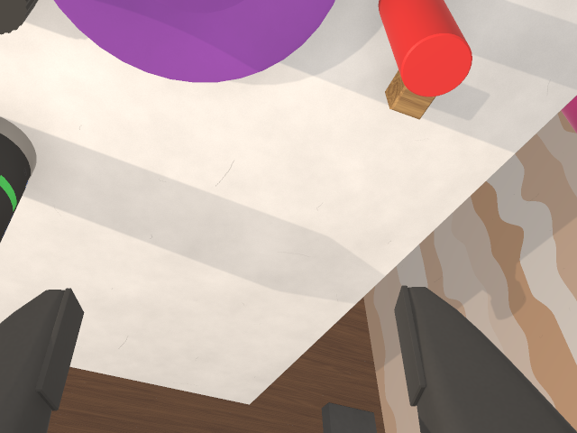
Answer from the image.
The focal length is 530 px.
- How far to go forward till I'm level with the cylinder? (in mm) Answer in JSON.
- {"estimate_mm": 161}
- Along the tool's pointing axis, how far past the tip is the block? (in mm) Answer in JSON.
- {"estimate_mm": 211}
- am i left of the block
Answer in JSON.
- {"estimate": true}
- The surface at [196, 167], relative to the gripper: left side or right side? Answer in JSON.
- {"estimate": "left"}
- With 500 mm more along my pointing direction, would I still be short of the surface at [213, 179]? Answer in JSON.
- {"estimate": false}
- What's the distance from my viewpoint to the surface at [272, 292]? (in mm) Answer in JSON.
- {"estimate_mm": 531}
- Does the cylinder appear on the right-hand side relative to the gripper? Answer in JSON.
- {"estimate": true}
